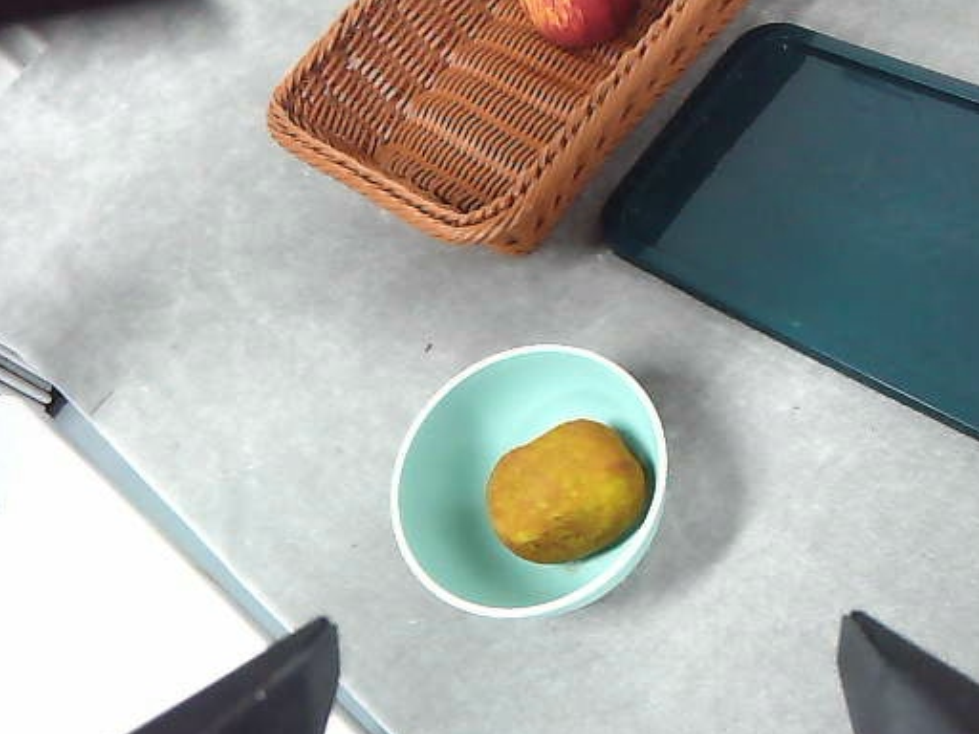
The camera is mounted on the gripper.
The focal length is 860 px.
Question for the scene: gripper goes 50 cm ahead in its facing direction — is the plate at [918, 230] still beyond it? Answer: no
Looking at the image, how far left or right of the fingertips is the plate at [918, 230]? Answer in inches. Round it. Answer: 6 in to the right
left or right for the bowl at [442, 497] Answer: left
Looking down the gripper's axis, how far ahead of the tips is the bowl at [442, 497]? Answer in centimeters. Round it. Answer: 24 cm
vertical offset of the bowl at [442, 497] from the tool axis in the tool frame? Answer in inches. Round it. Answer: 4 in down
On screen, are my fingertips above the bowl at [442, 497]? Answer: no
